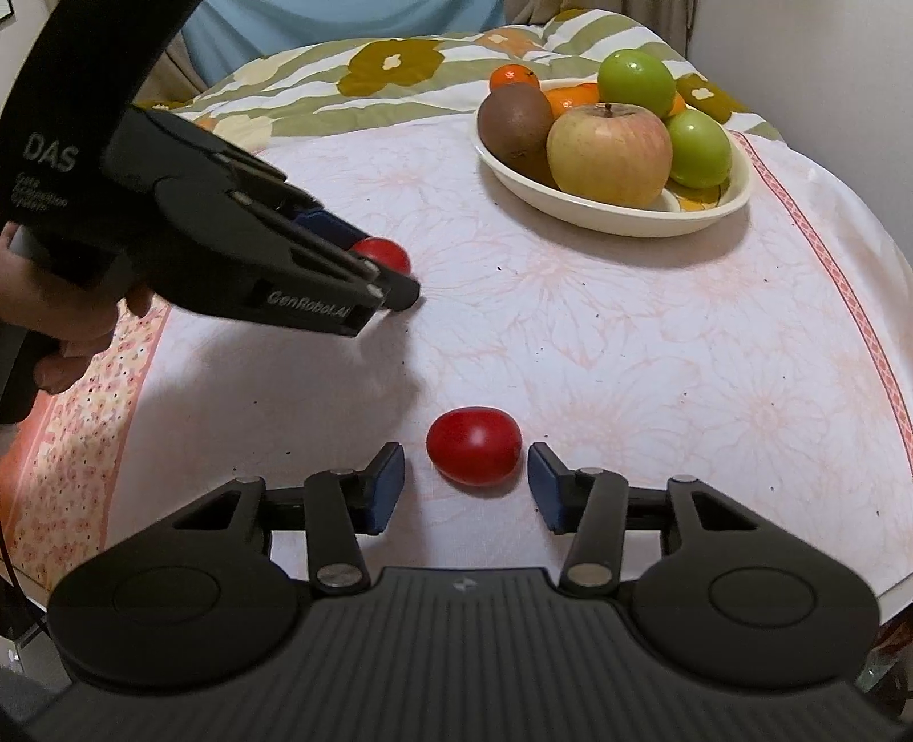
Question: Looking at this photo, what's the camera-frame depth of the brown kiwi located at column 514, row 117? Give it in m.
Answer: About 0.222 metres from the camera.

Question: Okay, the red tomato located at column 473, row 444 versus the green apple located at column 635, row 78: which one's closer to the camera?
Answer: That's the red tomato.

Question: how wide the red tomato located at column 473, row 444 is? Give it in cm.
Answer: My estimate is 3.5 centimetres.

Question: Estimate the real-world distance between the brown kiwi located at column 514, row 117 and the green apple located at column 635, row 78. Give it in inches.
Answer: 3.3 inches or so.

